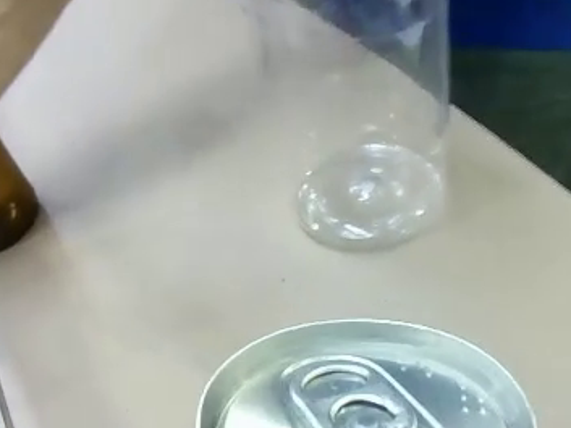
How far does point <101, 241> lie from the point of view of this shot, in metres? 0.321 m
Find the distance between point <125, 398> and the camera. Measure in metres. 0.247 m
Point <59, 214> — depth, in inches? 13.7 in
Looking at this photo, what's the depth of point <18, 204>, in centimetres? 33.2 cm
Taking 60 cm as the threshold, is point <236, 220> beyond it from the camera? no
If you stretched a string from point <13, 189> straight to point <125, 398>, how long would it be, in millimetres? 156 mm
